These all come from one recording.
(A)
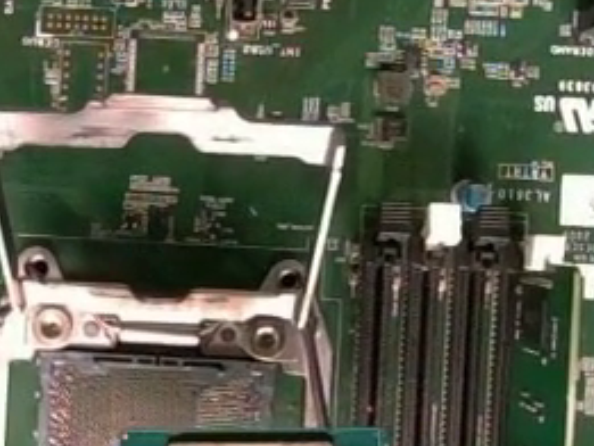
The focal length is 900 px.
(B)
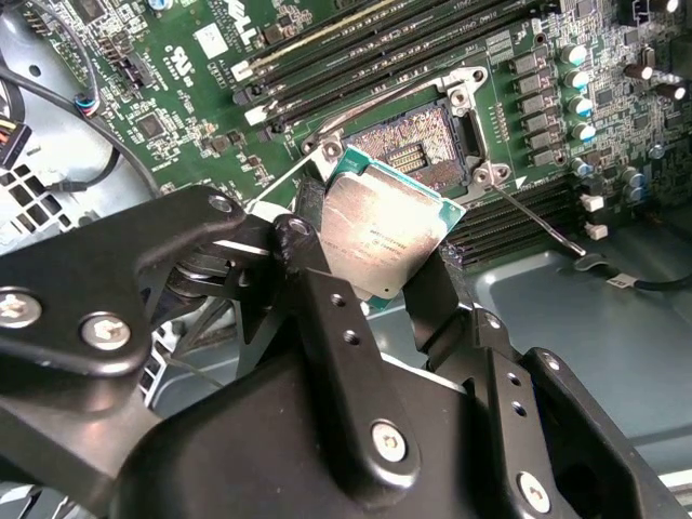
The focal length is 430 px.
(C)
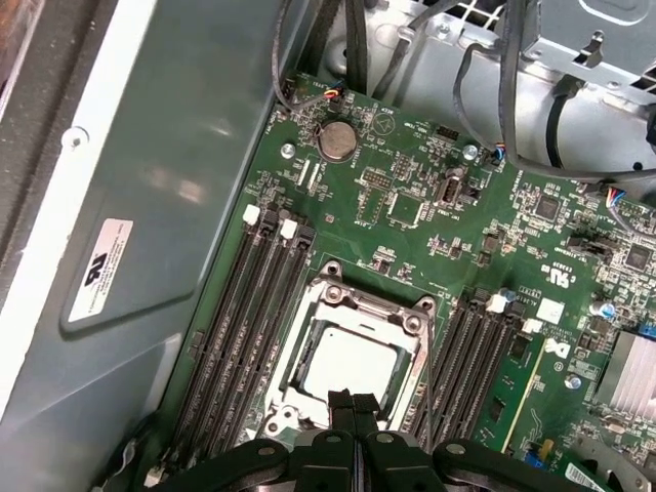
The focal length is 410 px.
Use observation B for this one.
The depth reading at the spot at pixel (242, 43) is 8.2 inches.
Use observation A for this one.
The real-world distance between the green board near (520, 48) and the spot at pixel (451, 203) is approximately 1.5 inches.
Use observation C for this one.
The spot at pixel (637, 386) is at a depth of 8.4 inches.
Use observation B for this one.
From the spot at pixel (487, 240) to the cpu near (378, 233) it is 5.8 inches.
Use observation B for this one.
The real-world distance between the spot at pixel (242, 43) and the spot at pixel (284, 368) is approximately 7.3 inches.
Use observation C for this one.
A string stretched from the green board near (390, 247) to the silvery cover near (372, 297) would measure 1.2 inches.
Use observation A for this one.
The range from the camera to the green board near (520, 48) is 8.2 inches.
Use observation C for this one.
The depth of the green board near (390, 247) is 8.9 inches.
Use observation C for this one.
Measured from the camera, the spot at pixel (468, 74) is 9.4 inches away.
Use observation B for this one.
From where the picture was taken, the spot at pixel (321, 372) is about 2.9 inches away.
